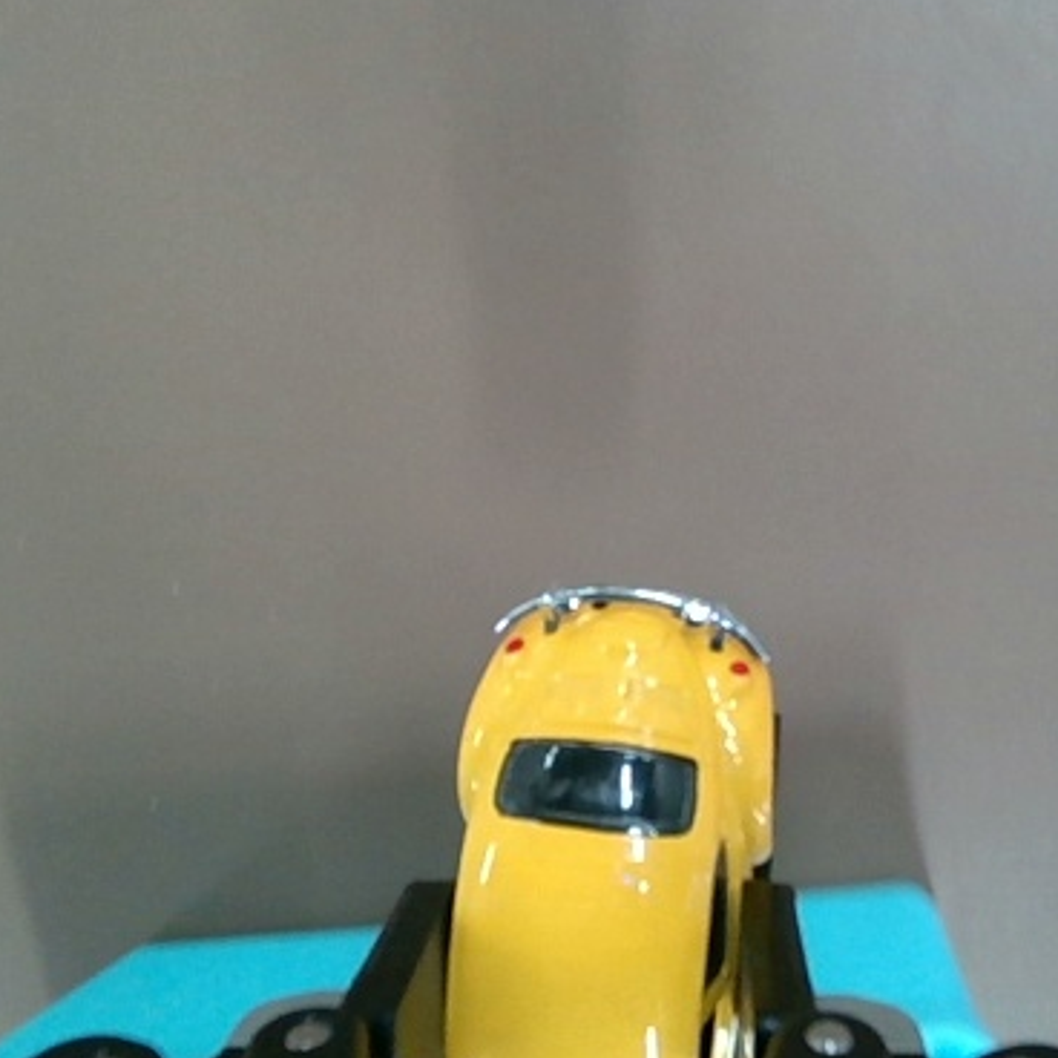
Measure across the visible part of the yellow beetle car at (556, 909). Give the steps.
True size ≈ 3.7 cm
Endpoints: (456, 904), (738, 919)
Apparent size = √((738 - 456)² + (919 - 904)²) = 282 px
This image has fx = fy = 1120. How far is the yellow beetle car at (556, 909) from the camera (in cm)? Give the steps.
Distance = focal length · true size / apparent size = 1120 · 3.7 / 282 = 14.7 cm
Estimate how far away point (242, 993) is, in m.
0.362
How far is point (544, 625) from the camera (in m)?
0.164
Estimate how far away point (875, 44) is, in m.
0.329
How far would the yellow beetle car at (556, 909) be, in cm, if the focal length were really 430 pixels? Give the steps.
Distance = focal length · true size / apparent size = 430 · 3.7 / 282 = 5.6 cm
